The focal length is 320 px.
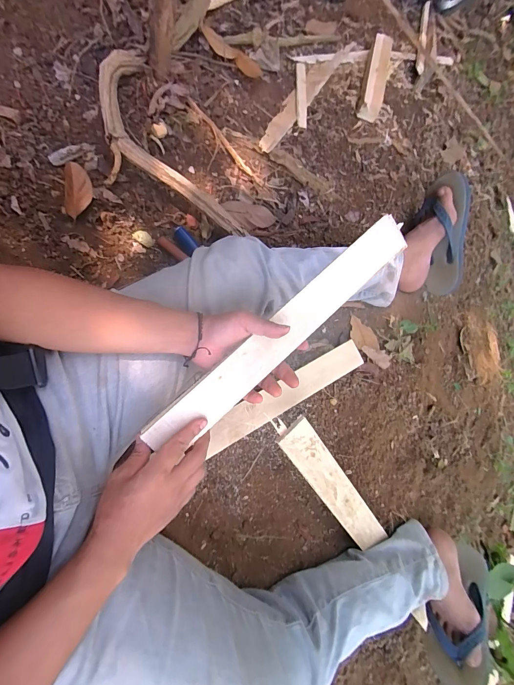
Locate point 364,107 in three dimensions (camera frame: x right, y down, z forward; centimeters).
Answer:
(25.6, -55.9, 75.7)

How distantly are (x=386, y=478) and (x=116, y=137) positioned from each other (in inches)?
30.83

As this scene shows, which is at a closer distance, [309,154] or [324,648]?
[324,648]

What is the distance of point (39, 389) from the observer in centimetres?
34.4

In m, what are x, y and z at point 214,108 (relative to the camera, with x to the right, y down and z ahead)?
(-0.090, -0.497, 0.676)

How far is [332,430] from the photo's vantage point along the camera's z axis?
590mm

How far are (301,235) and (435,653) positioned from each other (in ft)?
2.814

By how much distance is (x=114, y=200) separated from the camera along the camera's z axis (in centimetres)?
56.5

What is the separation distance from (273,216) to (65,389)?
1.630 ft

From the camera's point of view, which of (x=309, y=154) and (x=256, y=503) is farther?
(x=309, y=154)

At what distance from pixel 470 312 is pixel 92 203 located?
94.8 centimetres

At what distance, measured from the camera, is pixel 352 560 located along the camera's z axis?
51.1cm

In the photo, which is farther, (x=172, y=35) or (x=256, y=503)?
(x=172, y=35)

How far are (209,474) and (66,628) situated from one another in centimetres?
25.9

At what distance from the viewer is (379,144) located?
791 mm

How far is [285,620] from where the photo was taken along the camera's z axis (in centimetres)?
40.2

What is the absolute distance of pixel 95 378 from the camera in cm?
37.2

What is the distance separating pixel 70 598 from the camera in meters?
0.285

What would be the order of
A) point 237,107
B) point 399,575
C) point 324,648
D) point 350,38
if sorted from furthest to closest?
point 350,38
point 237,107
point 399,575
point 324,648

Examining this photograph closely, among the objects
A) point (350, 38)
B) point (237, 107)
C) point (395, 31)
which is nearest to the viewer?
point (237, 107)

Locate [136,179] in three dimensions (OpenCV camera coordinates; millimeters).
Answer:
(-225, -304, 595)

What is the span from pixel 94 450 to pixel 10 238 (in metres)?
0.382

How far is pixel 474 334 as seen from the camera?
34.21 inches
